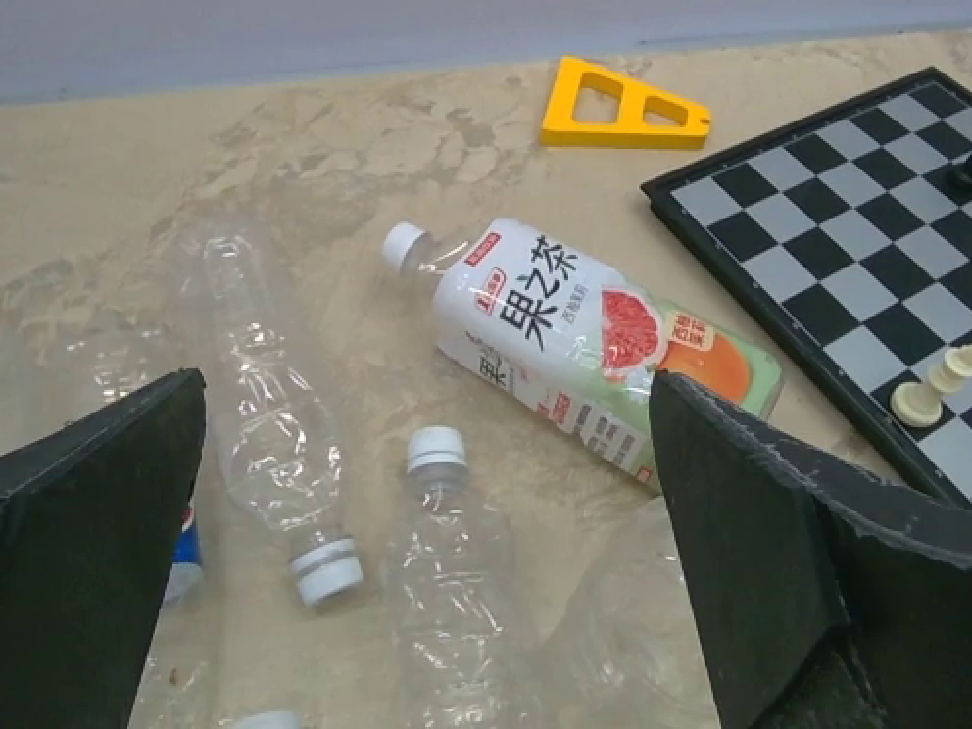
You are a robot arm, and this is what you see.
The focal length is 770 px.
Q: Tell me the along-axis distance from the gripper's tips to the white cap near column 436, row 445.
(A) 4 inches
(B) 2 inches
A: (A)
